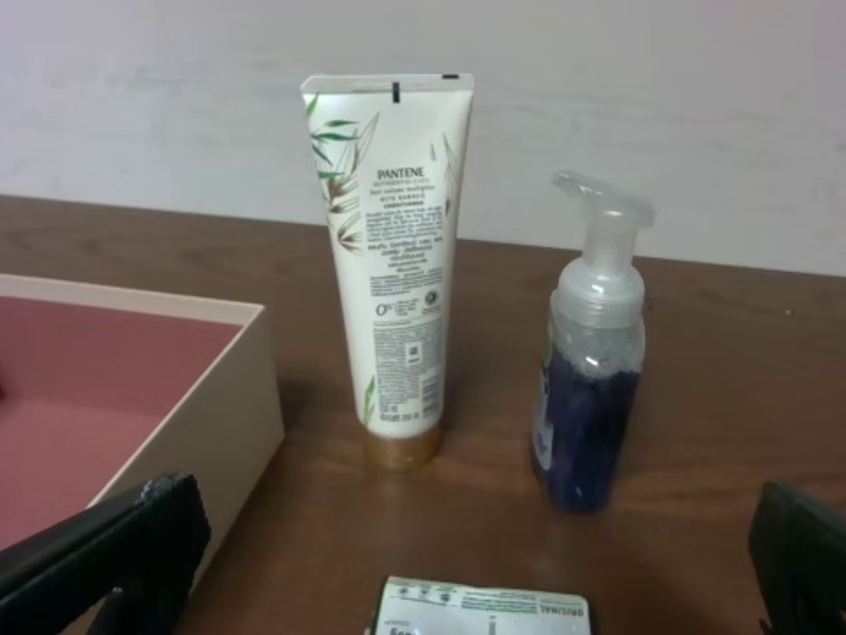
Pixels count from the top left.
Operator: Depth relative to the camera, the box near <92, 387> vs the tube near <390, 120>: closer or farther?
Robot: farther
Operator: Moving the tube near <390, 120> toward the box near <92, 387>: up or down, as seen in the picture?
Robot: down
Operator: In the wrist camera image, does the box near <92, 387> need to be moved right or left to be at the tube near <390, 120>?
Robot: right
